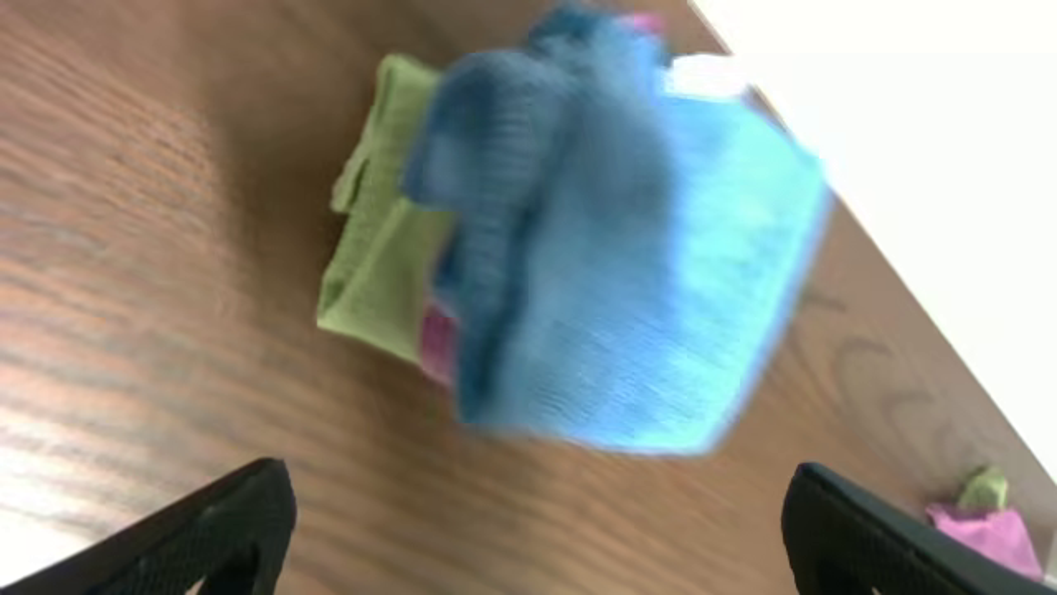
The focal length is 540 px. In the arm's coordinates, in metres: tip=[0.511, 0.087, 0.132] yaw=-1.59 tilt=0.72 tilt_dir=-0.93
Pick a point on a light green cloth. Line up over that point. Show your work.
Light green cloth: pixel (393, 237)
Going straight down, the gripper lands at: (327, 372)
Offset right in the image ≈ 0.017 m
Offset up in the image ≈ 0.050 m
Image right, in the arm's axes = (cos(yaw), sin(yaw)) = (cos(-1.59), sin(-1.59)) = (-0.019, -1.000)
Image up, in the arm's axes = (-sin(yaw), cos(yaw)) = (1.000, -0.019)
Move = offset right × image right + offset up × image up = 0.017 × (-0.019, -1.000) + 0.050 × (1.000, -0.019) = (0.050, -0.018) m
New position = tip + move = (0.511, 0.087) + (0.050, -0.018) = (0.561, 0.069) m
Length of the move = √(0.050² + (-0.018)²) = 0.053 m
Lined up before moving (within 0.02 m)? 0.053 ≥ 0.02, so no
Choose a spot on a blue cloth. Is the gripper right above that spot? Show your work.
Blue cloth: pixel (663, 319)
Going straight down, the gripper lands at: (327, 372)
Offset right in the image ≈ 0.050 m
Offset up in the image ≈ 0.027 m
Image right, in the arm's axes = (cos(yaw), sin(yaw)) = (cos(-1.59), sin(-1.59)) = (-0.019, -1.000)
Image up, in the arm's axes = (-sin(yaw), cos(yaw)) = (1.000, -0.019)
Move = offset right × image right + offset up × image up = 0.050 × (-0.019, -1.000) + 0.027 × (1.000, -0.019) = (0.026, -0.051) m
New position = tip + move = (0.511, 0.087) + (0.026, -0.051) = (0.537, 0.036) m
Length of the move = √(0.026² + (-0.051)²) = 0.057 m
Lined up (within 0.02 m)? 0.057 ≥ 0.02, so no
